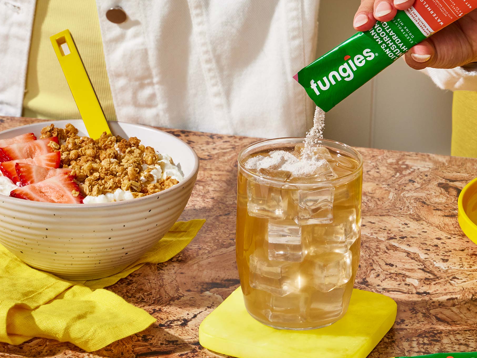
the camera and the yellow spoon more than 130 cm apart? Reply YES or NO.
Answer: NO
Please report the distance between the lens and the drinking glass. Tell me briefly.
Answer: Seen from the camera, the drinking glass lies at a depth of 46.2 cm.
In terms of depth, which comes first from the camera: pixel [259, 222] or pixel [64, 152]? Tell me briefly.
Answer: Of pixel [64, 152] and pixel [259, 222], the one nearer the lens is pixel [259, 222].
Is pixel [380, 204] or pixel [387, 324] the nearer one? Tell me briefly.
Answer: Looking at pixel [380, 204] and pixel [387, 324], the camera sits closer to pixel [387, 324].
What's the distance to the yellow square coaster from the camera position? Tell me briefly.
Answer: Relative to the camera, the yellow square coaster sits at a depth of 47.8 cm.
